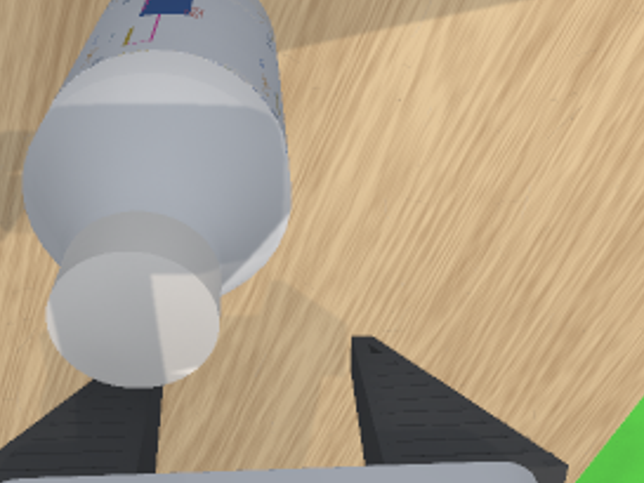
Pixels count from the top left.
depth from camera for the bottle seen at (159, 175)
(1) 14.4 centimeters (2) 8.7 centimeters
(1) 14.4 centimeters
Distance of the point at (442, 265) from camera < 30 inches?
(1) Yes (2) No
(1) Yes
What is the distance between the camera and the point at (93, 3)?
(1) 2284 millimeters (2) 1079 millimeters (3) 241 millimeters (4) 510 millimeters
(3) 241 millimeters
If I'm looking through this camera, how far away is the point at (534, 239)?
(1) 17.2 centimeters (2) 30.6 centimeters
(2) 30.6 centimeters
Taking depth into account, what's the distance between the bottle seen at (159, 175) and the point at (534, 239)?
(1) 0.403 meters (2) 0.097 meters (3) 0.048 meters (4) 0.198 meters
(4) 0.198 meters
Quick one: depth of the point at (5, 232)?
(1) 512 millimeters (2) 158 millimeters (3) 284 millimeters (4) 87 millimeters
(3) 284 millimeters
